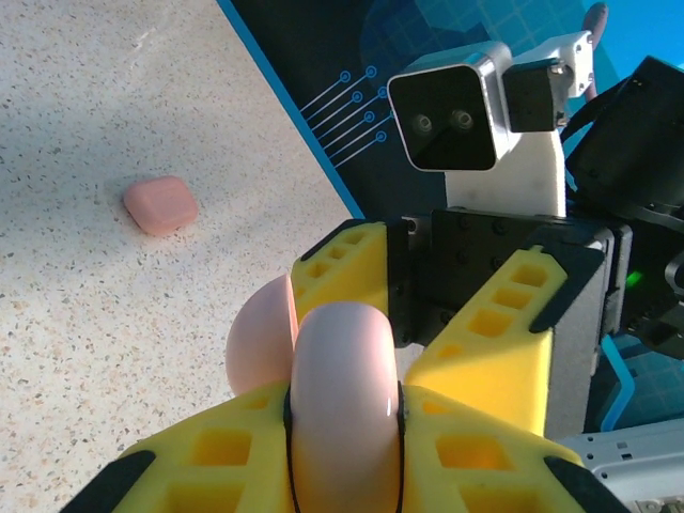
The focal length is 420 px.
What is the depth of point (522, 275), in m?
0.129
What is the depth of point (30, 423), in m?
0.214
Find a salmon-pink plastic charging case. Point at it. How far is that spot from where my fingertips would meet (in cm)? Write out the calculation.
Where the fingertips would meet: pixel (347, 408), depth ≈ 9.3 cm
Salmon-pink plastic charging case: pixel (162, 205), depth ≈ 32.6 cm
Forward = object depth - fingertip depth = 32.6 - 9.3 = 23.3 cm
Right of the fingertips ≈ -14.2 cm
Down from the fingertips ≈ -7.4 cm
Distance = √(forward² + right² + down²) = √(23.3² + (-14.2)² + (-7.4)²) = 28.3 cm
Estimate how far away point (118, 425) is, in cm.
24.7
